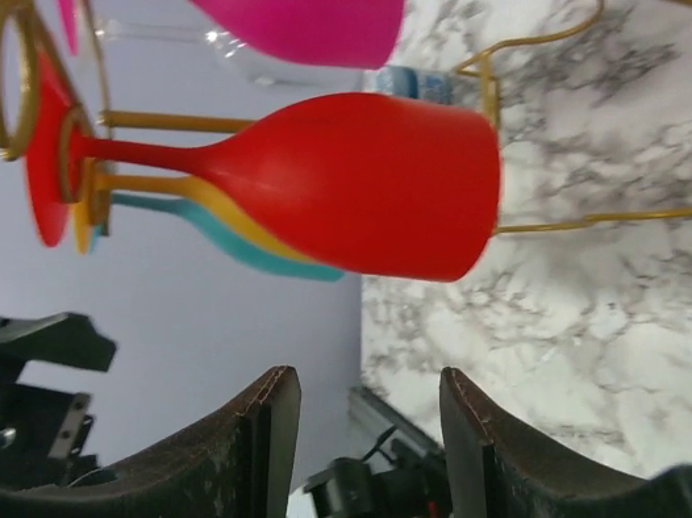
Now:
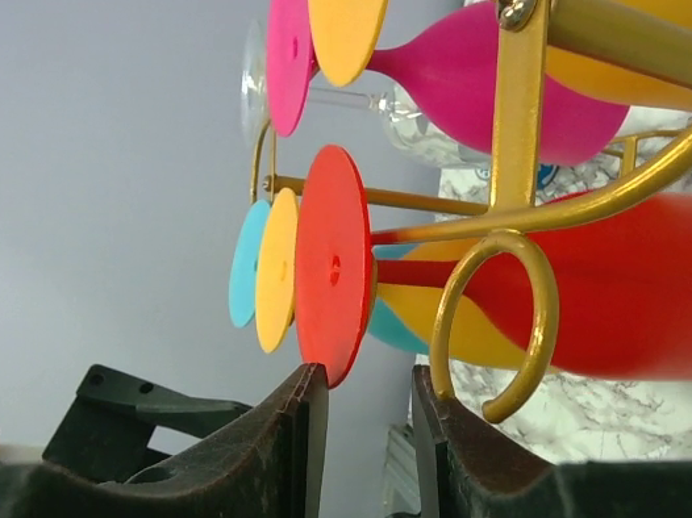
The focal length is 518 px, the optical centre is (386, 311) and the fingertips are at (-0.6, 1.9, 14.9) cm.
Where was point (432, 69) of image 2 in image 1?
out of view
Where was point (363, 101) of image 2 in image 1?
[194, 35]
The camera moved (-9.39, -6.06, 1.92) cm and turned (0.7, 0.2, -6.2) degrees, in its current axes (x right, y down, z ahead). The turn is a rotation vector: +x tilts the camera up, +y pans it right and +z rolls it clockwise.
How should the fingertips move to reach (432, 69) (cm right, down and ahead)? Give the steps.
Match in image 1: out of view, so can't triangulate
Depth by eye ~ 24.5 cm
Right of the camera ~ 2.2 cm
Down from the camera ~ -11.6 cm
From the fingertips = (right, down, depth) - fingertips = (2.2, -11.6, 24.5) - (-0.6, 1.9, 14.9) = (2.8, -13.5, 9.6) cm
Between the fingers? no
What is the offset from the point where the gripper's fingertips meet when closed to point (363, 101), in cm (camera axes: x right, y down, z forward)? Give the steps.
Match in image 1: (194, 35)
Lens distortion: small
Corrected for the turn = (194, 35) rotated by (-0.7, -0.2, 6.2) degrees = (224, 24)
Disparity in x = 224 - 363 = -139 px
Pixels from centre = 224 - 386 = -162 px
Depth = (focal length * move right - pixels from centre * move ahead) / disparity = (518 * (-9.39) - (-162) * 1.92) / (-139) = (-4864.02 - (-311.04)) / (-139) = -4552.98 / (-139) = 32.8 cm
Right of the camera = (x - centre x) * depth / focal length = (363 - 386) * 32.8 / 518 = -1.5 cm
Down from the camera = (y - centre y) * depth / focal length = (101 - 311) * 32.8 / 518 = -13.3 cm
From the fingertips = (right, down, depth) - fingertips = (-1.5, -13.3, 32.8) - (-0.6, 1.9, 14.9) = (-0.9, -15.2, 17.9) cm
Between the fingers? no
